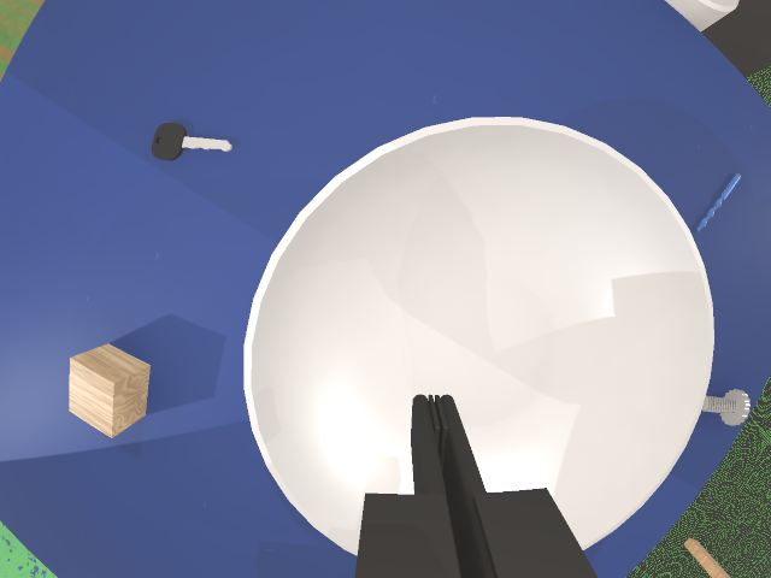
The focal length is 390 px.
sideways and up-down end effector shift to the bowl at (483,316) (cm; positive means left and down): (-3.0, -2.2)
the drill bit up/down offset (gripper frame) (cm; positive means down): -8.8
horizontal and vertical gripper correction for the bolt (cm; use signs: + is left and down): (-20.0, 3.7)
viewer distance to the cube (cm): 16.2
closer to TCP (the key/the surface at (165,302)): surface at (165,302)
